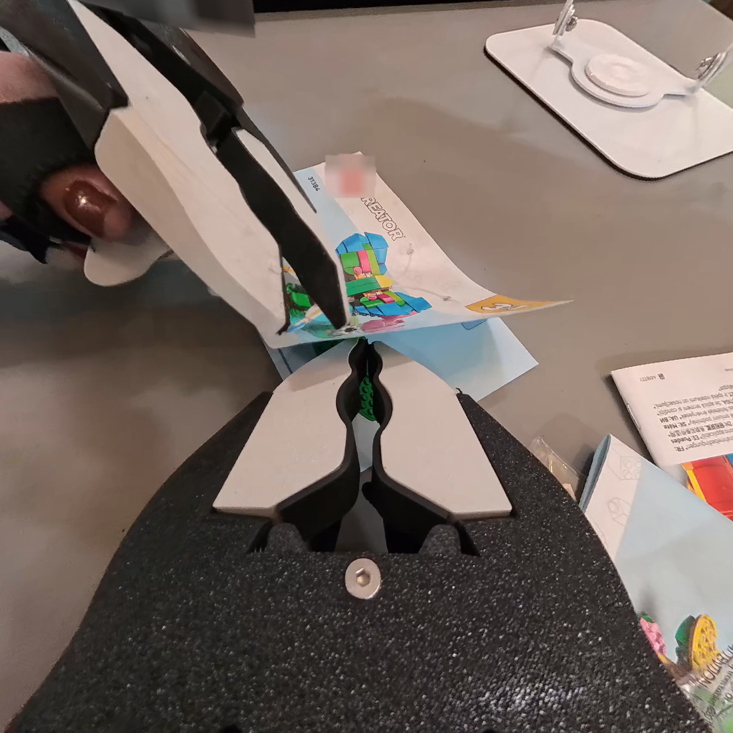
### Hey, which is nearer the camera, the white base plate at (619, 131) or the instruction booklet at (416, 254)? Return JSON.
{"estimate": "instruction booklet"}

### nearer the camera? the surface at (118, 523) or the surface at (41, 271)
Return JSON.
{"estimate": "surface at (118, 523)"}

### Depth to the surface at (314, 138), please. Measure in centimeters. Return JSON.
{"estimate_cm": 23.7}

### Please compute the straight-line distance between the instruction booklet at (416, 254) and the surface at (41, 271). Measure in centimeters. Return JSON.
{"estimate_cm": 22.0}

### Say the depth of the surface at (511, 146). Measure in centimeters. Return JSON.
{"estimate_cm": 25.0}

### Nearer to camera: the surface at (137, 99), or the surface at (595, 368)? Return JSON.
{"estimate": "surface at (137, 99)"}

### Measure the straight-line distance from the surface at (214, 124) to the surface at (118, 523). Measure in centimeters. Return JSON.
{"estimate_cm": 16.7}

